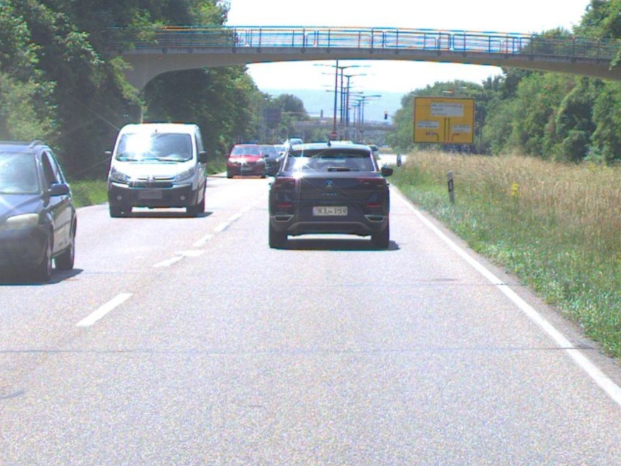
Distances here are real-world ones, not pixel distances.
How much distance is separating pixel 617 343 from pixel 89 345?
155 inches

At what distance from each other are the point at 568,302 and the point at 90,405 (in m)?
9.33

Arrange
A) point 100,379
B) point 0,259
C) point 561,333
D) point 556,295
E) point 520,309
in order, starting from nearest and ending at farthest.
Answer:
point 100,379, point 561,333, point 520,309, point 556,295, point 0,259

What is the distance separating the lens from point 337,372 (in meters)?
16.2

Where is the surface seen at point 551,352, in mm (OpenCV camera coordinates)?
(1761, 868, 17723)

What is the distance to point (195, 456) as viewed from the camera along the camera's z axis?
1188 centimetres

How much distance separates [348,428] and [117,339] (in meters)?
5.92

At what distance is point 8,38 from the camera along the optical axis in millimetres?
67625

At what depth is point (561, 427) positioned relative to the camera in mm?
13258

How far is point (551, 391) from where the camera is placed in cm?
1496

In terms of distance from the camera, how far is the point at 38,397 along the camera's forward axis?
1445 cm

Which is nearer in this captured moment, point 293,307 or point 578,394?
point 578,394

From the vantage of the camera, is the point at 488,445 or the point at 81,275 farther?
the point at 81,275

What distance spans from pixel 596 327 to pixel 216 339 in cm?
320

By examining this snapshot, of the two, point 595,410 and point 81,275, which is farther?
point 81,275

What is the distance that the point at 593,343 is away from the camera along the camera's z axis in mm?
18378

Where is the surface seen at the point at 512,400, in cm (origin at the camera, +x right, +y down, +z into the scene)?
(121, 100, 1457)

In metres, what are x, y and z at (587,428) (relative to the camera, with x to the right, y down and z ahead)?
(1.49, 1.05, 13.10)

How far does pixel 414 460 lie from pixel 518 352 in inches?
238

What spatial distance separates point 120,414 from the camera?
1371 cm

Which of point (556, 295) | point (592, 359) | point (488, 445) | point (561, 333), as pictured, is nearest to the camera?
point (488, 445)

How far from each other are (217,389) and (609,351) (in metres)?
3.78

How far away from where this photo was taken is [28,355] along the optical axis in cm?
1732
